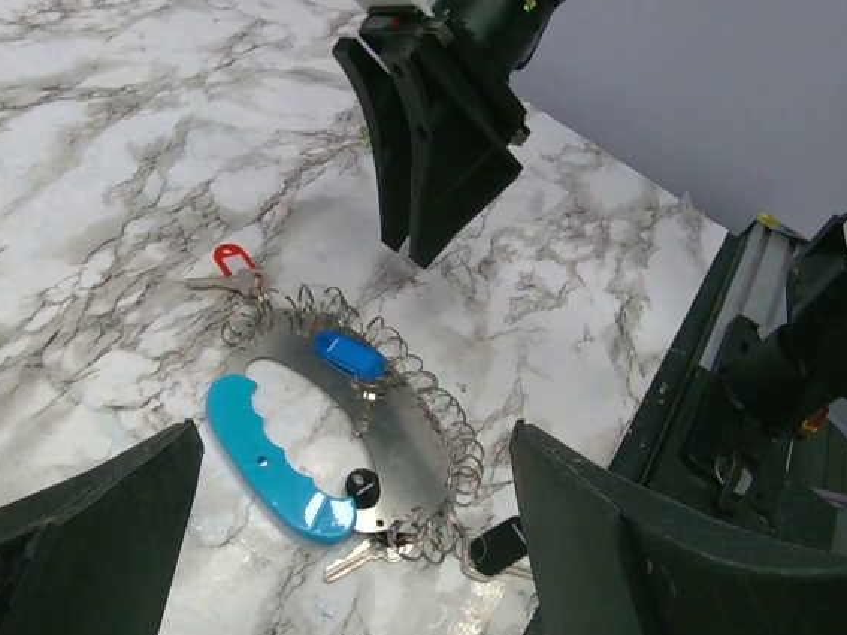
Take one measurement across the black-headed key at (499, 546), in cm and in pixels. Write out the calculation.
Physical size ≈ 2.1 cm
Endpoints: (490, 531), (511, 565)
Size in the image = √((511 − 490)² + (565 − 531)²) = 40 px
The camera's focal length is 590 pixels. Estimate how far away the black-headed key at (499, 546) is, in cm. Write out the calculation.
Distance from the camera = focal length × physical size / size in the image = 590 × 2.1 / 40 = 31.0 cm
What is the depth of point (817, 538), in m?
0.397
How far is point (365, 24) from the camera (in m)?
0.307
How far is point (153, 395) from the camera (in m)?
0.326
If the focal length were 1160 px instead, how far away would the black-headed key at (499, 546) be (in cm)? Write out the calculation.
Distance from the camera = focal length × physical size / size in the image = 1160 × 2.1 / 40 = 60.9 cm
